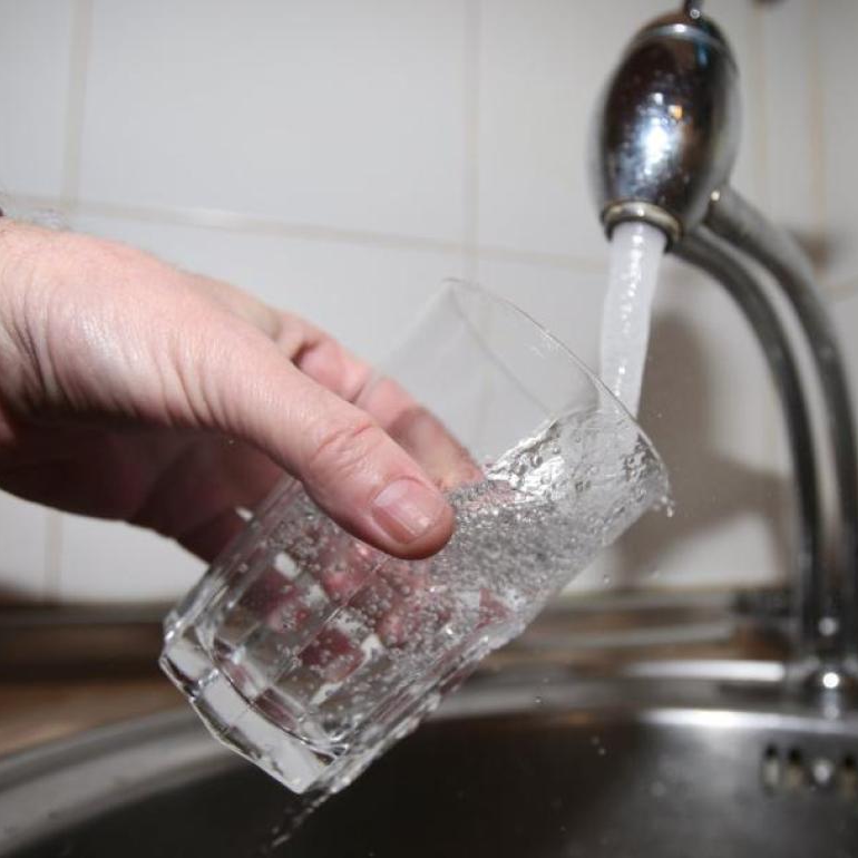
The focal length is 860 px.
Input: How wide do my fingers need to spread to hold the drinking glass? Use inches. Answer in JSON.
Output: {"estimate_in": 2.6}
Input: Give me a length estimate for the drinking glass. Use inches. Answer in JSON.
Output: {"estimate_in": 5.0}
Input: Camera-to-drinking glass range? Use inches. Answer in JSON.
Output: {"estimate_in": 8.0}
